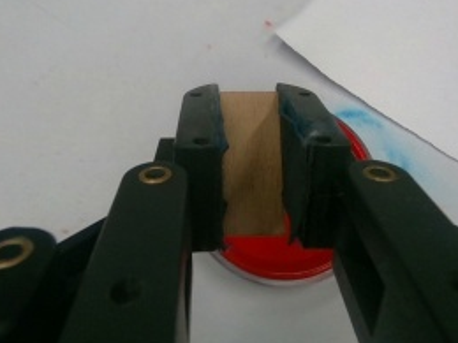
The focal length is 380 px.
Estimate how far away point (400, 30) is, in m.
0.194
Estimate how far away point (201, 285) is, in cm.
15.9
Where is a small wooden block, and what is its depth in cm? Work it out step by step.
Location: (251, 160)
Opposite edges: (250, 91), (254, 234)
Apparent size = sqrt((254 - 250)^2 + (234 - 91)^2) = 143 px
Real size: about 3.8 cm
Distance from the camera = focal length * real size / apparent size = 380 * 3.8 / 143 = 10.1 cm
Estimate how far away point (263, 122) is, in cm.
10.1
